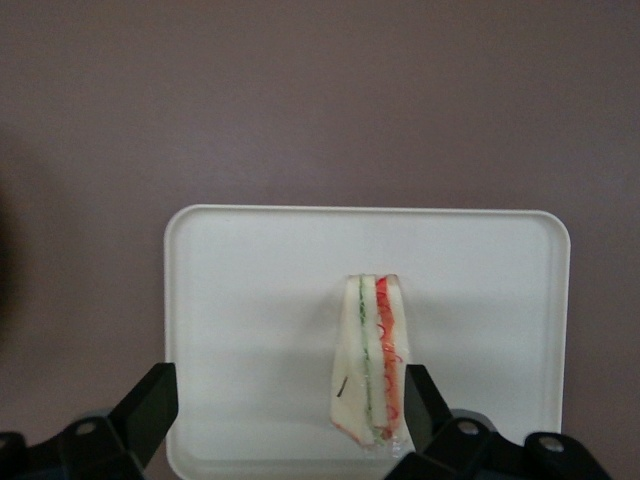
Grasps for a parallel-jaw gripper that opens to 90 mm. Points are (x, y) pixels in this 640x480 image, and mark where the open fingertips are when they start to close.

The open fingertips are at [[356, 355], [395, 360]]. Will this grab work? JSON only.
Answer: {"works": false, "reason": "finger_hits_object"}

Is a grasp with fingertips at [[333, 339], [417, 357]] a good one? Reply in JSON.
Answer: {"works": true}

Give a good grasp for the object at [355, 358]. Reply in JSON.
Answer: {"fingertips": [[334, 351], [417, 364]]}

